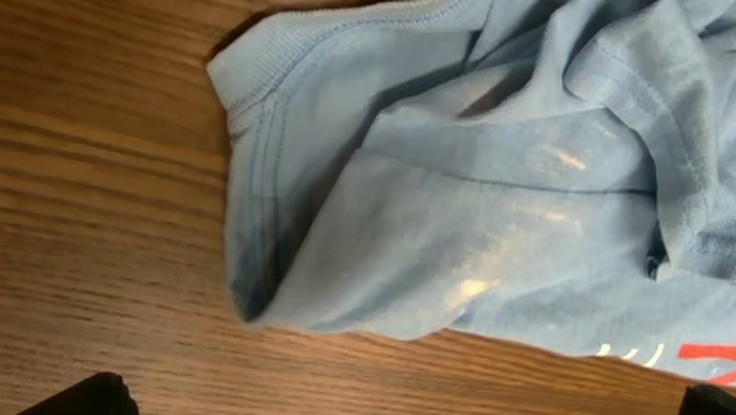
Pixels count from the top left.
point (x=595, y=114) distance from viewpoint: 0.184 metres
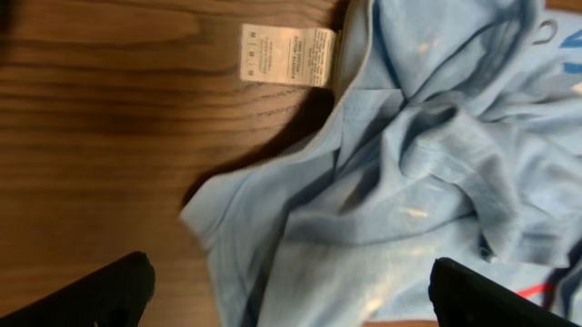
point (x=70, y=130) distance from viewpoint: 0.134 metres
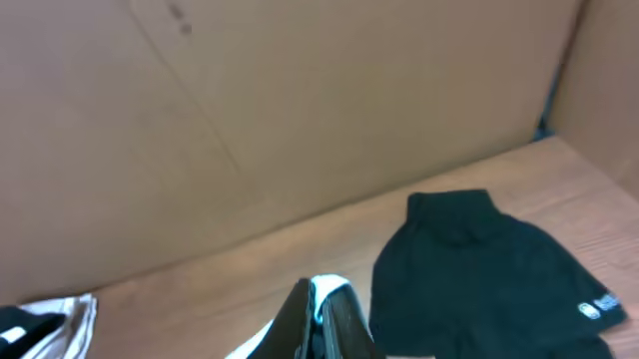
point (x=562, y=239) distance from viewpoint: 0.588 metres
